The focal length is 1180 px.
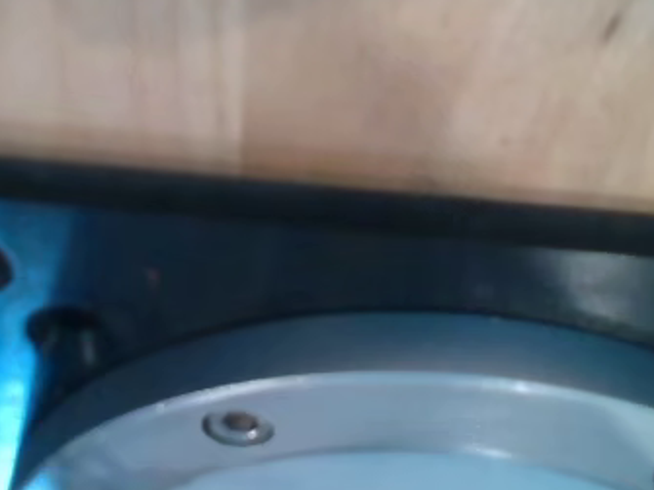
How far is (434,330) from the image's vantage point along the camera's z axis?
13.3 cm

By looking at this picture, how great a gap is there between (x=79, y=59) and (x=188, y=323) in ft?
0.127

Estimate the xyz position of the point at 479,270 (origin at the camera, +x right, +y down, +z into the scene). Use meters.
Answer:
(0.017, 0.003, 0.136)

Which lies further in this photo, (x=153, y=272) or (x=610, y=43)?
(x=153, y=272)

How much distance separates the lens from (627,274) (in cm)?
13.6

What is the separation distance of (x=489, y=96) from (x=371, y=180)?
0.058ft

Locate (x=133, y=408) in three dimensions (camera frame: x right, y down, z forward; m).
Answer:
(-0.023, 0.019, 0.140)

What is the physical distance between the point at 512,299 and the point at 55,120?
0.182ft

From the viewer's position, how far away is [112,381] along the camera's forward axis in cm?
14.1

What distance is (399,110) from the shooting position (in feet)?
0.412

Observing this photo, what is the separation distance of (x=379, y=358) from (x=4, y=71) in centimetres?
5.1

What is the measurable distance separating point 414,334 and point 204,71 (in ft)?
0.121

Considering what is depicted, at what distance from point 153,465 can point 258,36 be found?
60mm

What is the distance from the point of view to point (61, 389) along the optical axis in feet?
0.486

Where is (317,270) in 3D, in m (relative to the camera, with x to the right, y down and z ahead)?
(-0.001, 0.003, 0.138)

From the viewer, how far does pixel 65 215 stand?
5.26 inches

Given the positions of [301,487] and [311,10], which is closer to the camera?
[311,10]

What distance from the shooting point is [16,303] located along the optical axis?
0.480 ft

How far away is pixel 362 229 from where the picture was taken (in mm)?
133

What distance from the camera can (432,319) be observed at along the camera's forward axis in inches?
5.26

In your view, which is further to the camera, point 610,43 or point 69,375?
point 69,375
